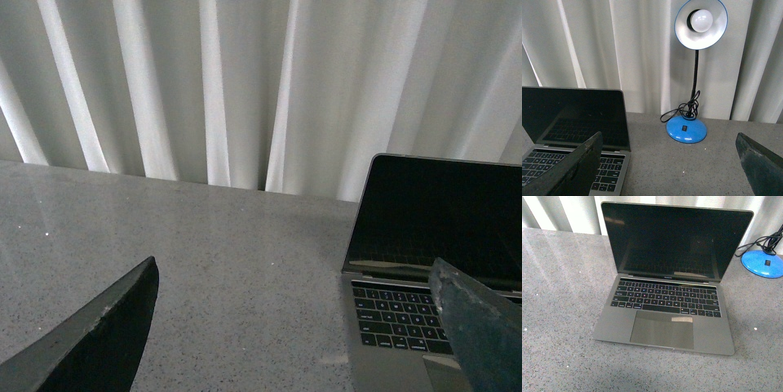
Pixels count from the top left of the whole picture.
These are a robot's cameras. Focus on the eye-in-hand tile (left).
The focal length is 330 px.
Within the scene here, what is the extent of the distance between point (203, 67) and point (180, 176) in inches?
9.75

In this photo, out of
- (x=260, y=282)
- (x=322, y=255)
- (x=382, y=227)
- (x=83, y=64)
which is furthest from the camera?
(x=83, y=64)

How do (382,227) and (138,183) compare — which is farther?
(138,183)

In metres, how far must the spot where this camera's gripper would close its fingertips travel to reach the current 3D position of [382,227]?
0.359

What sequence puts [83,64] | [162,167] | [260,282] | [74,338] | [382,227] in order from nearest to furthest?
[74,338], [382,227], [260,282], [83,64], [162,167]

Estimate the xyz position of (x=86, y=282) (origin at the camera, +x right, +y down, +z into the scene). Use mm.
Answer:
(-244, 113, 453)

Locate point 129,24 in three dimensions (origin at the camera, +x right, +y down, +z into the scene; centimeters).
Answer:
(-21.7, -29.2, 53.2)

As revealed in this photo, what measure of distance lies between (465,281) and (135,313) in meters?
0.087

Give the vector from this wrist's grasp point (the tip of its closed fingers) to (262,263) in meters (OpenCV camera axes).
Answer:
(-0.007, 0.074, 0.404)

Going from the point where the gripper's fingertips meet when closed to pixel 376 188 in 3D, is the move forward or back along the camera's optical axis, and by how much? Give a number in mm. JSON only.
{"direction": "forward", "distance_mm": 290}

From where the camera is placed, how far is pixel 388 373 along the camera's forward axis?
359mm

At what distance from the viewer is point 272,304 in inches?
17.27

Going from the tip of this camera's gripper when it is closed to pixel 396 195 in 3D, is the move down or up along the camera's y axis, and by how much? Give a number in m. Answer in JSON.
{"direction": "up", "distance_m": 0.030}

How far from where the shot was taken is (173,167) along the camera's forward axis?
2.274 ft

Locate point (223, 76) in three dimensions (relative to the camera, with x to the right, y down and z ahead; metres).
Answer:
(-0.064, -0.210, 0.550)

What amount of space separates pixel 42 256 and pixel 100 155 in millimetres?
270

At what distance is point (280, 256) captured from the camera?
1.719 ft

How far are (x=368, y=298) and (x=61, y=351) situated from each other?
1.459 feet

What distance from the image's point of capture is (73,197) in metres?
0.635

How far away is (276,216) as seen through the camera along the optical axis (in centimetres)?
61.8

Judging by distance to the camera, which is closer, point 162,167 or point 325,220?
point 325,220

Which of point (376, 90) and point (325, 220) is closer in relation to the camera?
point (376, 90)

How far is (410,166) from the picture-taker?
37.0 centimetres

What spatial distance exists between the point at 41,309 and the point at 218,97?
41.6 centimetres

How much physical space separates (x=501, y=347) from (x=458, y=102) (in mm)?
610

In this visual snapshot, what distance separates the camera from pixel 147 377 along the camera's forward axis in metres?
0.343

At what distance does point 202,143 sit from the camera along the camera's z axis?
67.1cm
